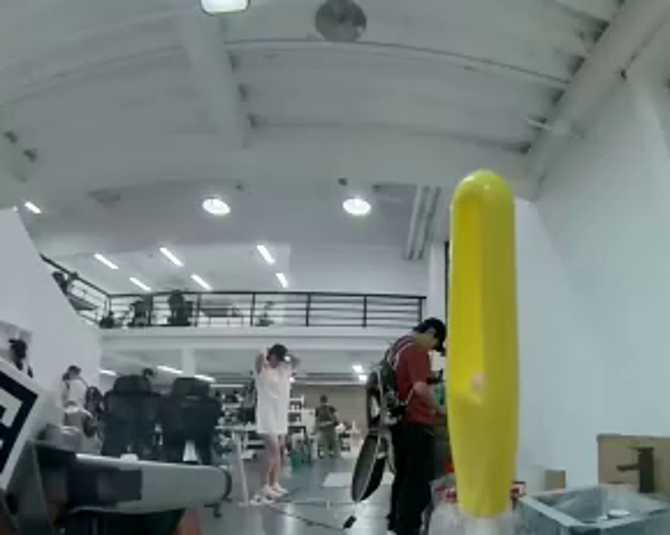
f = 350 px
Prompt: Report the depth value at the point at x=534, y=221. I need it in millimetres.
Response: It's 2141 millimetres away.

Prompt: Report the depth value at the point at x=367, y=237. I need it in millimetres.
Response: It's 6160 millimetres away.

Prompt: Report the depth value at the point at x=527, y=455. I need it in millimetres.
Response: It's 1897 millimetres away.

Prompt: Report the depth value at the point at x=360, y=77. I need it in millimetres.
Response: It's 1933 millimetres away.

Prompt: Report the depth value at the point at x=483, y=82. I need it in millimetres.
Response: It's 1776 millimetres away.

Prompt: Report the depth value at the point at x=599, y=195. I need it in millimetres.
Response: It's 1402 millimetres away.

